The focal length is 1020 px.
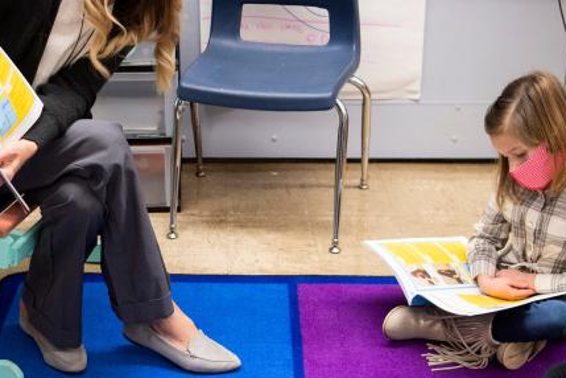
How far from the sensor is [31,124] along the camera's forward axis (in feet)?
6.59

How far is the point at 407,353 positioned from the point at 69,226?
0.82m

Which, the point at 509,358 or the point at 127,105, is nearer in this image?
the point at 509,358

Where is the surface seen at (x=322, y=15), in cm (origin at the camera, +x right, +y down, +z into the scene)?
(12, -55, 329)

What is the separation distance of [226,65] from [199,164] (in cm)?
47

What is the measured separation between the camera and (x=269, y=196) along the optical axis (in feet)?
10.5

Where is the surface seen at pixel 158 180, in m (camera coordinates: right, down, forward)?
(-0.37, -0.03, 3.07)

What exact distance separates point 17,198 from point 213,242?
0.98 metres

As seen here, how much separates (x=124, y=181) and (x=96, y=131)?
0.39ft

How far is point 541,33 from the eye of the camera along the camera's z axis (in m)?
3.37

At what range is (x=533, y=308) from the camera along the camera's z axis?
2.21 meters

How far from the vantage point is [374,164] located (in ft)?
11.5

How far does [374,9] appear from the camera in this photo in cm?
330

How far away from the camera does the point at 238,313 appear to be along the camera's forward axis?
248cm

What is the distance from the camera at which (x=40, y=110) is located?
2034mm

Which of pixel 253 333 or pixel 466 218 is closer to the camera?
pixel 253 333

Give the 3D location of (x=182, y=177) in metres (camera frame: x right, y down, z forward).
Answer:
(-0.33, -0.04, 3.33)

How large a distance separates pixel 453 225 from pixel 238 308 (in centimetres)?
82

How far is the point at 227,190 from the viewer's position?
3.24m

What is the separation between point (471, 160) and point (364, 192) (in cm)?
48

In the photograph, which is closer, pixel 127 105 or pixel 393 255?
pixel 393 255
